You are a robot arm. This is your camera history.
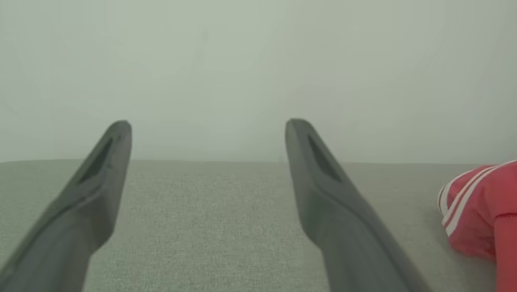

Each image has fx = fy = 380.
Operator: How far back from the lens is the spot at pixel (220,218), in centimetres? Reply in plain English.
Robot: As far as I can tell, the spot at pixel (220,218) is 36.4 centimeters from the camera.
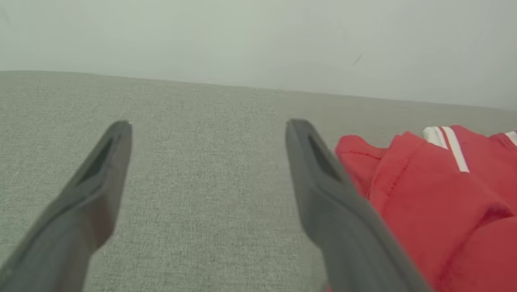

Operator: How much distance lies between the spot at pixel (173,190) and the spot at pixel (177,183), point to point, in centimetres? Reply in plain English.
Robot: The spot at pixel (173,190) and the spot at pixel (177,183) sit about 0.9 centimeters from each other.
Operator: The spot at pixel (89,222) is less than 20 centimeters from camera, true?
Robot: Yep.
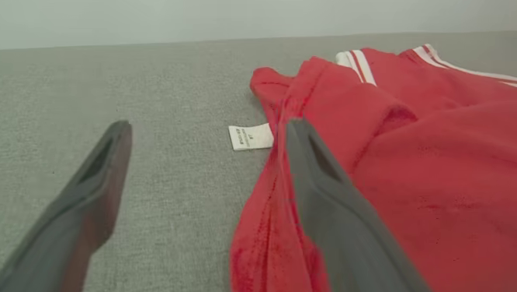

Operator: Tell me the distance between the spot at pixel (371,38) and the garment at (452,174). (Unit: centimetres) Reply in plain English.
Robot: Measured point to point, the spot at pixel (371,38) and the garment at (452,174) are 32.0 centimeters apart.
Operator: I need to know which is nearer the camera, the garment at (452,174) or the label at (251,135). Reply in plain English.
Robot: Between the garment at (452,174) and the label at (251,135), the lens is nearest to the garment.
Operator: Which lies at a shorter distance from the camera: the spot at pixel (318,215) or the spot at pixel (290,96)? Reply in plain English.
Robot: The nearer to the camera, of the spot at pixel (318,215) and the spot at pixel (290,96), is the spot at pixel (318,215).
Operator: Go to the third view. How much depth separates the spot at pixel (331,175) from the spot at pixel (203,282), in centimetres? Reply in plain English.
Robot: The spot at pixel (203,282) sits deeper in the scene than the spot at pixel (331,175), by 10.7 centimeters.
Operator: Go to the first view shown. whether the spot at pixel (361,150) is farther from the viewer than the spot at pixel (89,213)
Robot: Yep.
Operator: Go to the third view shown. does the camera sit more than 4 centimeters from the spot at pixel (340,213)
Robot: Yep.
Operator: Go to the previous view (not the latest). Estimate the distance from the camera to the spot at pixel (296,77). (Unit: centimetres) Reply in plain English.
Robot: The spot at pixel (296,77) has a depth from the camera of 63.8 centimeters.
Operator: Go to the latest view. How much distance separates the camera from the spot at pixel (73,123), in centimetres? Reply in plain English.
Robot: The distance from the camera to the spot at pixel (73,123) is 27.4 centimeters.
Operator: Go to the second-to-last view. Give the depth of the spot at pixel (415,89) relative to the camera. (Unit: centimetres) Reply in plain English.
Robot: The estimated depth of the spot at pixel (415,89) from the camera is 68.3 centimeters.
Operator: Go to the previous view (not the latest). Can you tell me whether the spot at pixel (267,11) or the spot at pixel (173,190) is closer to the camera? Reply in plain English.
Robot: Comparing the spot at pixel (267,11) with the spot at pixel (173,190), the nearer to the camera is the spot at pixel (173,190).
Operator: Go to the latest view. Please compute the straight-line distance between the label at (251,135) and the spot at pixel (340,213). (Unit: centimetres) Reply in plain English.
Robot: The vector from the label at (251,135) to the spot at pixel (340,213) has a length of 20.2 centimeters.
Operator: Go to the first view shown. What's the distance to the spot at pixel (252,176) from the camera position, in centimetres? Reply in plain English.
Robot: The camera depth at the spot at pixel (252,176) is 45.1 centimeters.
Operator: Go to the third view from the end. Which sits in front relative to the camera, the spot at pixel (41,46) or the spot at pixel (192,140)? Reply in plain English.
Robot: In the comparison between the spot at pixel (41,46) and the spot at pixel (192,140), the closer to the camera is the spot at pixel (41,46).
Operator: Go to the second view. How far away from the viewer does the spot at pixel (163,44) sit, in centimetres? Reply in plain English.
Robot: The range from the camera to the spot at pixel (163,44) is 57.2 centimeters.
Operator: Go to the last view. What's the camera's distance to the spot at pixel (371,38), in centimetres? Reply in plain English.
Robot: The estimated depth of the spot at pixel (371,38) from the camera is 51.6 centimeters.
